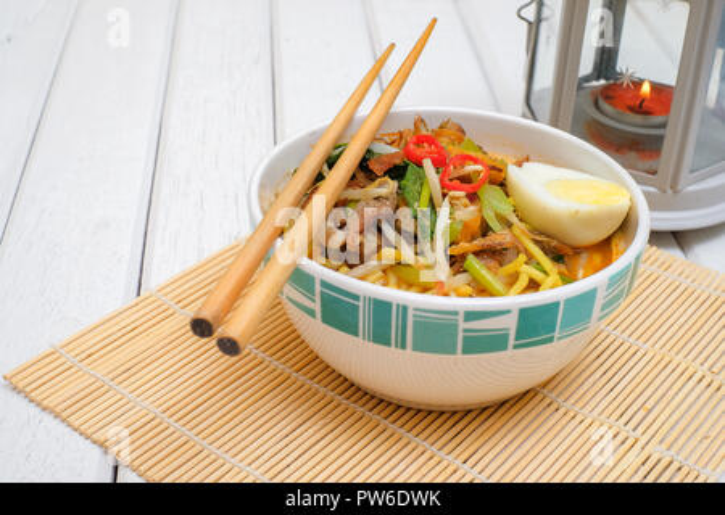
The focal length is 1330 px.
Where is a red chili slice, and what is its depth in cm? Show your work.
Position in the image: (458, 182)
Edges: (440, 179), (488, 171)
Span in pixels = √((488 - 440)² + (179 - 171)²) = 49 px
Real span ≈ 2.1 cm
Distance = focal length · real span / span in pixels = 1330 · 2.1 / 49 = 57.0 cm
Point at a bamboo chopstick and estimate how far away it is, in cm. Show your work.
Position in the image: (313, 218)
Edges: (226, 353), (435, 21)
Span in pixels = √((435 - 226)² + (353 - 21)²) = 392 px
Real span ≈ 14.6 cm
Distance = focal length · real span / span in pixels = 1330 · 14.6 / 392 = 49.5 cm
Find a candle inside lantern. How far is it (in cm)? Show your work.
Position in the image: (637, 103)
Edges: (596, 98), (671, 105)
Span in pixels = √((671 - 596)² + (105 - 98)²) = 75 px
Real span ≈ 3.8 cm
Distance = focal length · real span / span in pixels = 1330 · 3.8 / 75 = 67.4 cm
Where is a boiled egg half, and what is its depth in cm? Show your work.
Position in the image: (567, 201)
Edges: (506, 182), (622, 219)
Span in pixels = √((622 - 506)² + (219 - 182)²) = 122 px
Real span ≈ 5.2 cm
Distance = focal length · real span / span in pixels = 1330 · 5.2 / 122 = 56.7 cm
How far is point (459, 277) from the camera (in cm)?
53.9
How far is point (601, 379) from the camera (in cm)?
58.5
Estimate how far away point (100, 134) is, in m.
0.814
